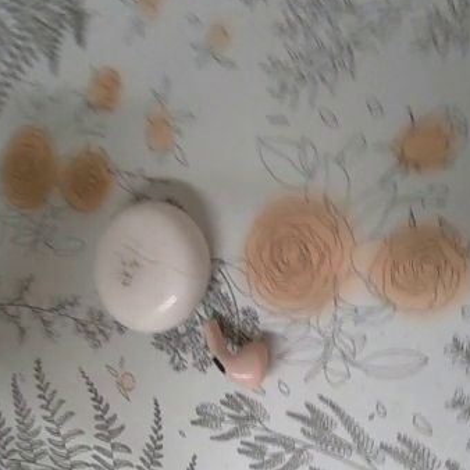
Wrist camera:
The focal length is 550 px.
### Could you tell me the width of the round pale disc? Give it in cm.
4.7 cm

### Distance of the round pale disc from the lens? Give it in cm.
19.7 cm

